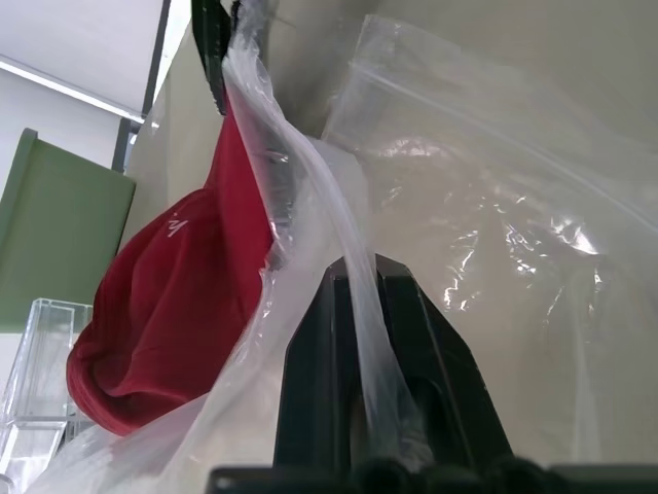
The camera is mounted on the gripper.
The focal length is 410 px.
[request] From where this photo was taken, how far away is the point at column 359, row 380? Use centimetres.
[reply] 6.2
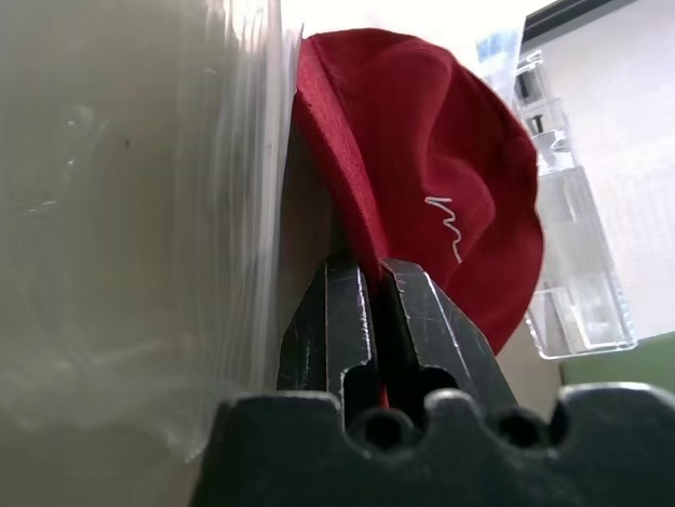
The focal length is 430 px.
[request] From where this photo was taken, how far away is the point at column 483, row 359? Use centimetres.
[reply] 6.6
